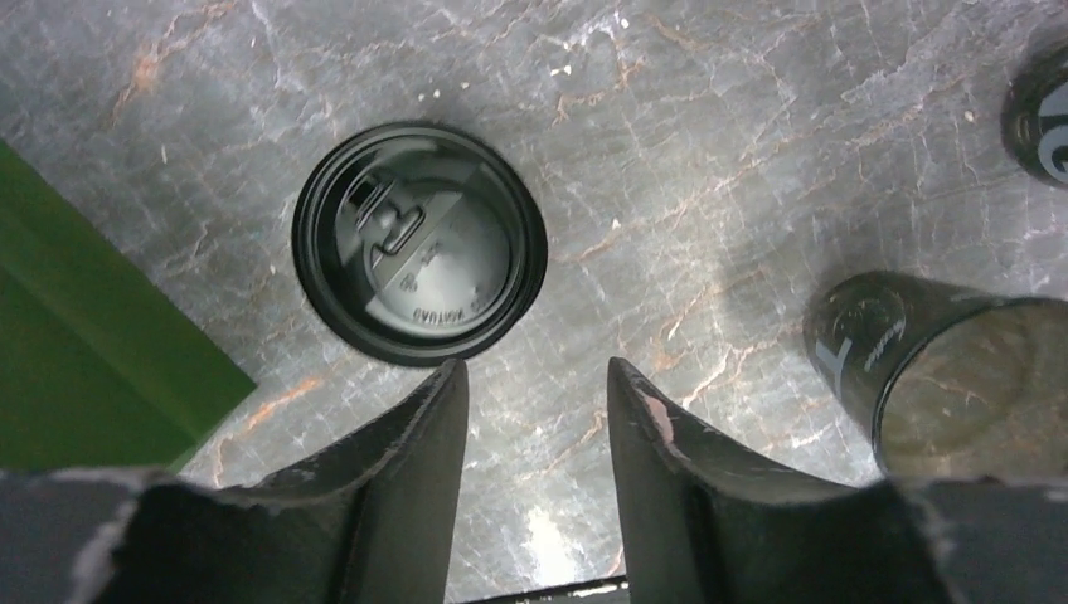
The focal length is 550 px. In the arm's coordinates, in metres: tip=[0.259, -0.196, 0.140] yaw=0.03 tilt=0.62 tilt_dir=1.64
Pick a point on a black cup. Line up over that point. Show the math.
Black cup: pixel (917, 339)
Spot straight below the gripper: (542, 295)
Gap right in the picture ≈ 0.131 m
Gap up in the picture ≈ -0.005 m
Picture right, in the arm's axes = (cos(yaw), sin(yaw)) = (cos(0.03), sin(0.03)) = (1.000, 0.030)
Picture up, in the arm's axes = (-sin(yaw), cos(yaw)) = (-0.030, 1.000)
Move = gap right · picture right + gap up · picture up = 0.131 · (1.000, 0.030) + (-0.005) · (-0.030, 1.000) = (0.131, -0.001) m
New position = tip + move = (0.259, -0.196) + (0.131, -0.001) = (0.390, -0.197) m
Length of the move = √(0.131² + (-0.001)²) = 0.131 m
Lined up before moving (within 0.02 m)? 0.131 ≥ 0.02, so no
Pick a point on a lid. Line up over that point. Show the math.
Lid: pixel (421, 246)
Spot straight below the gripper: (542, 295)
Gap right in the picture ≈ -0.047 m
Gap up in the picture ≈ 0.023 m
Picture right, in the arm's axes = (cos(yaw), sin(yaw)) = (cos(0.03), sin(0.03)) = (1.000, 0.030)
Picture up, in the arm's axes = (-sin(yaw), cos(yaw)) = (-0.030, 1.000)
Move = gap right · picture right + gap up · picture up = -0.047 · (1.000, 0.030) + 0.023 · (-0.030, 1.000) = (-0.048, 0.022) m
New position = tip + move = (0.259, -0.196) + (-0.048, 0.022) = (0.211, -0.174) m
Length of the move = √((-0.048)² + 0.022²) = 0.053 m
Lined up before moving (within 0.02 m)? 0.053 ≥ 0.02, so no
